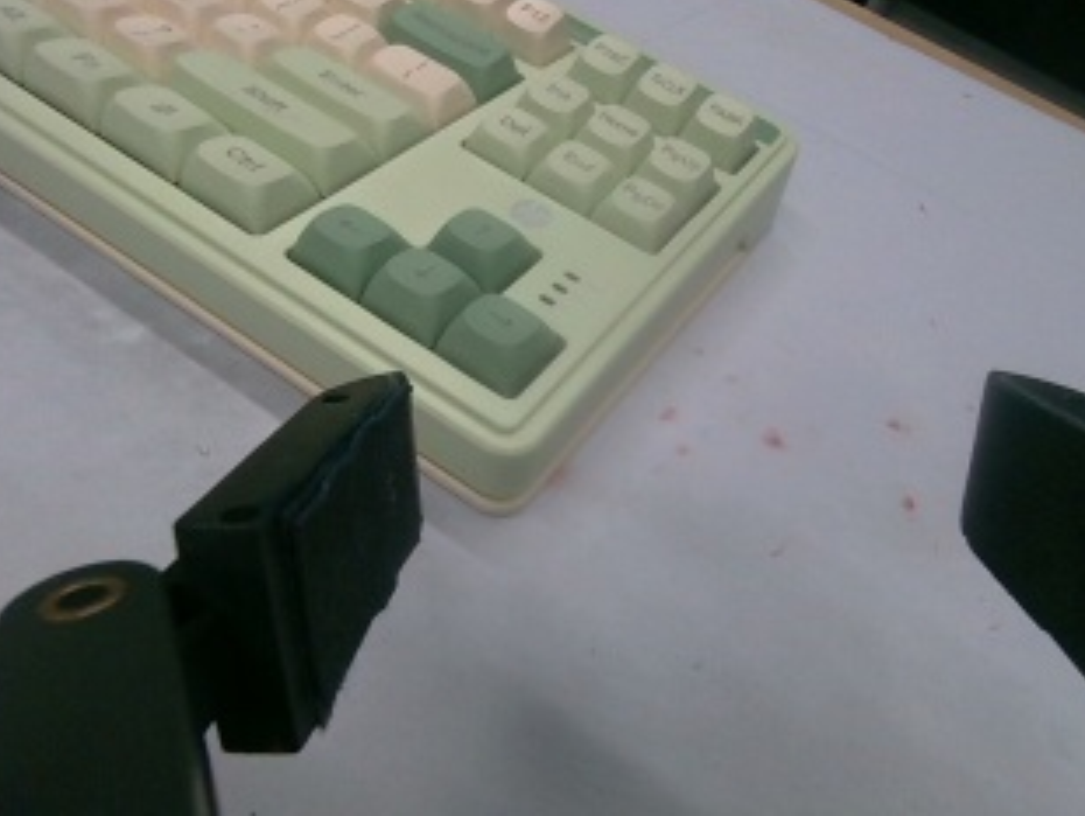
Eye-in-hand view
(1) Set the gripper width for the Ctrl key at column 239, row 176: how wide is it, in cm?
Solution: 2.3 cm
